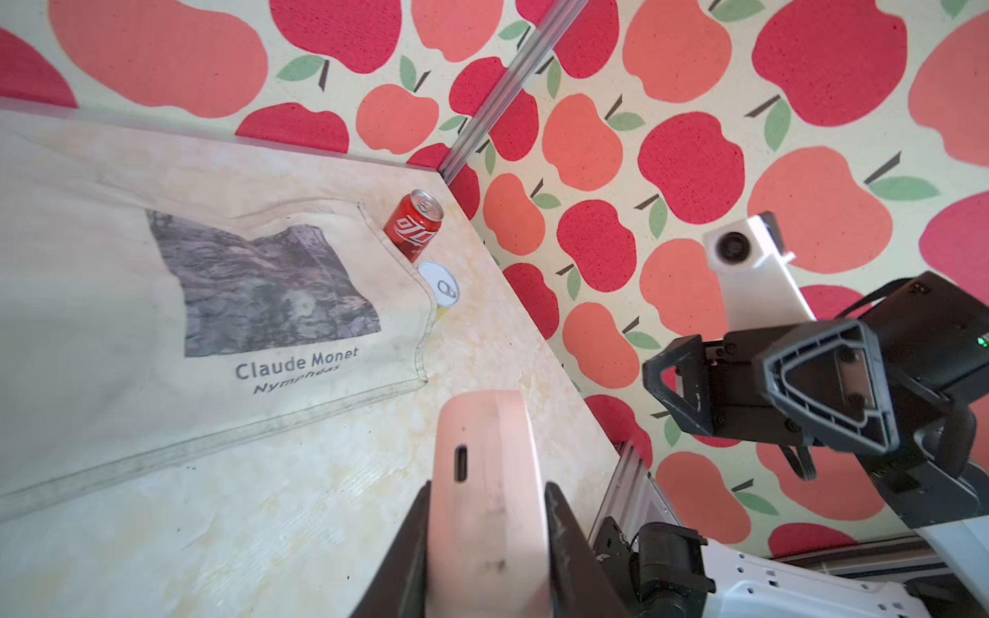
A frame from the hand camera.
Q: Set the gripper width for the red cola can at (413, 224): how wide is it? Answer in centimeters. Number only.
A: 8.4
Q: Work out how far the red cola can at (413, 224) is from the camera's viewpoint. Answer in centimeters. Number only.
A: 47.7
